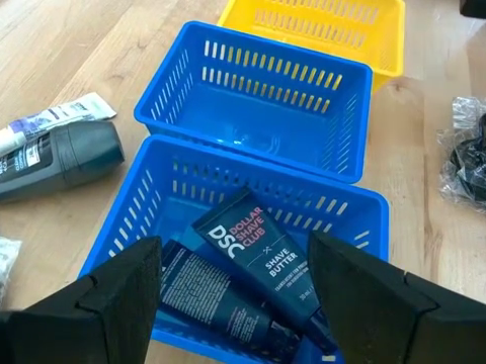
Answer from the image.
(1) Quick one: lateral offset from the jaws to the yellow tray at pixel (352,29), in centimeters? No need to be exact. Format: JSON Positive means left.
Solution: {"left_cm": -14}
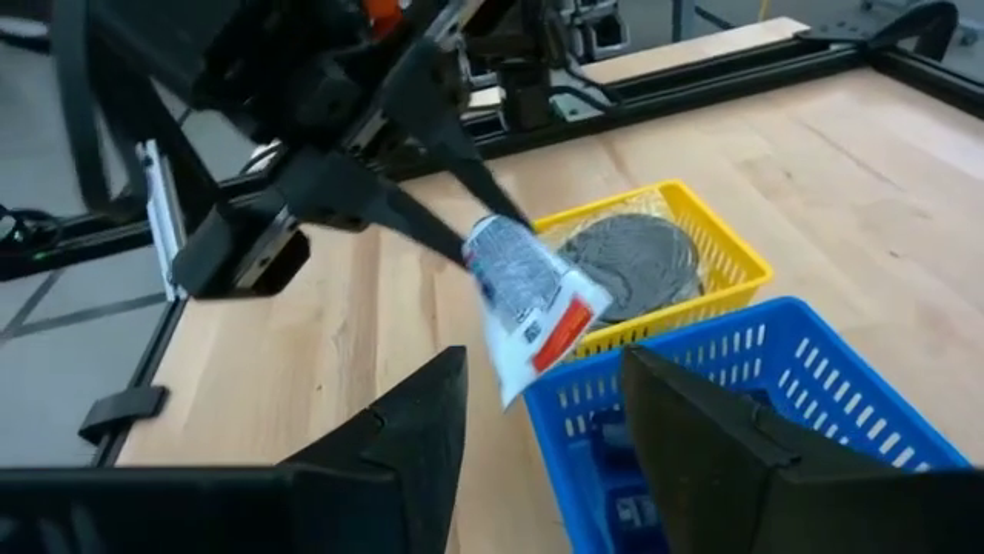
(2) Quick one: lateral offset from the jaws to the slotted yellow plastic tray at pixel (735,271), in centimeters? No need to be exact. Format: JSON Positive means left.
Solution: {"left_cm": -13}
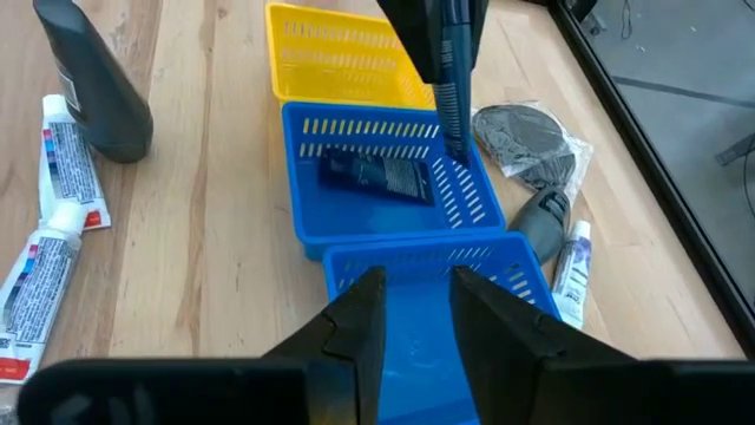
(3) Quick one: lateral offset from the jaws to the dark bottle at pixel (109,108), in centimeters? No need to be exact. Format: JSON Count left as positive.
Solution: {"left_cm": 17}
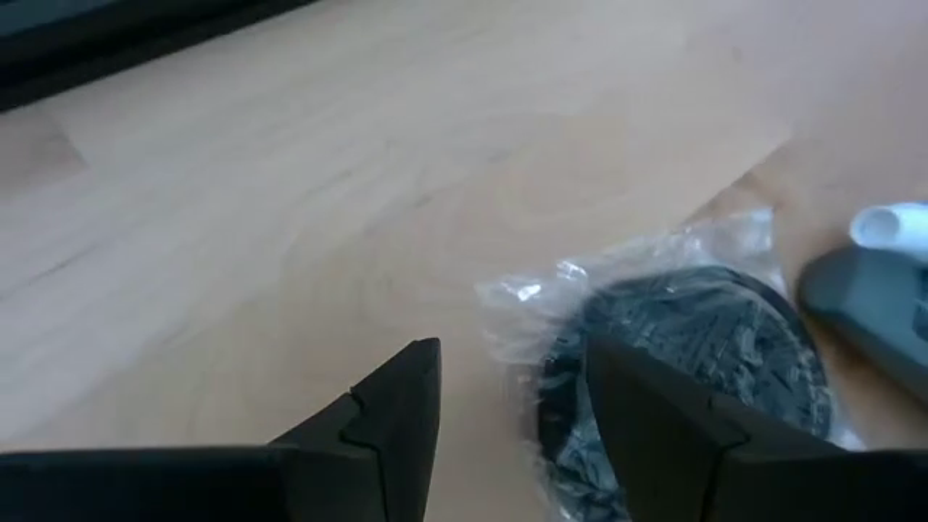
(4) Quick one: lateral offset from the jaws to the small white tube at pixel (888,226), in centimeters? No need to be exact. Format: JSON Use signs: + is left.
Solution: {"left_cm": -13}
